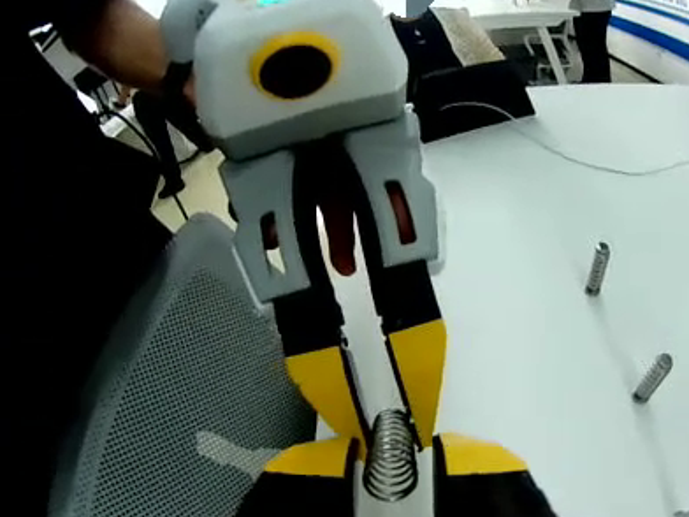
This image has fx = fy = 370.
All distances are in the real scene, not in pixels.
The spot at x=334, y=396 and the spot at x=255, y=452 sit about 21.7 centimeters from each other.
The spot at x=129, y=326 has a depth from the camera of 25.0 centimeters.
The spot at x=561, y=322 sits 28.4 centimeters from the camera.
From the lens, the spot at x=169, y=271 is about 28.3 centimeters away.
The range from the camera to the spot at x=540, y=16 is 148.8 centimeters.
